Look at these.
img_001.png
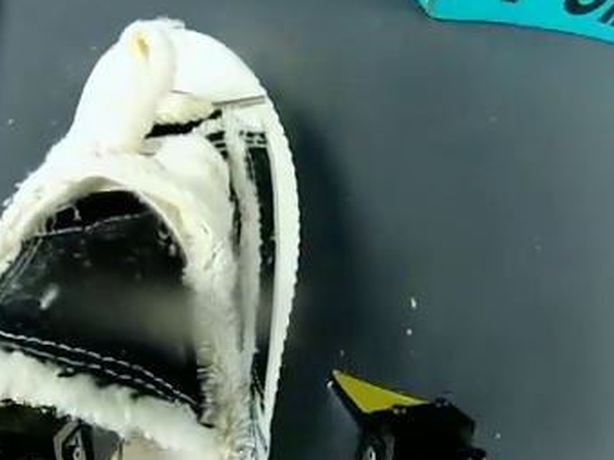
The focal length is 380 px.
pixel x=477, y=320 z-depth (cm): 18.0
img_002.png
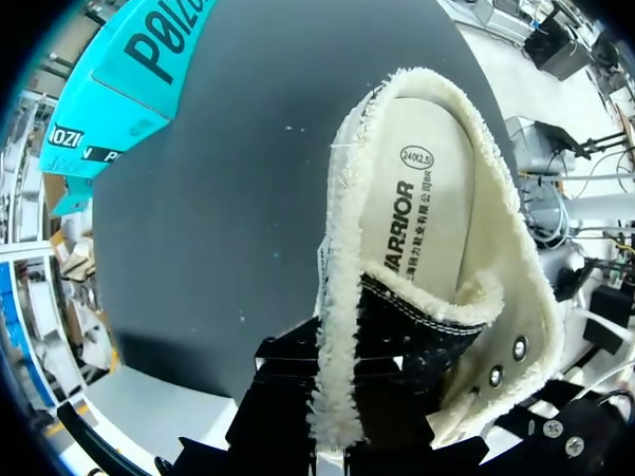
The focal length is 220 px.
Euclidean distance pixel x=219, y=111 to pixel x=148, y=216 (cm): 16.0
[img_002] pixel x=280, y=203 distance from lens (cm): 20.4
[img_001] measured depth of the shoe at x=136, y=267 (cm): 8.0
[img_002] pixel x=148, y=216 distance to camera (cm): 22.9
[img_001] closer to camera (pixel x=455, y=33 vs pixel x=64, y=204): pixel x=64, y=204
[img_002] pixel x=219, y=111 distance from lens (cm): 21.2
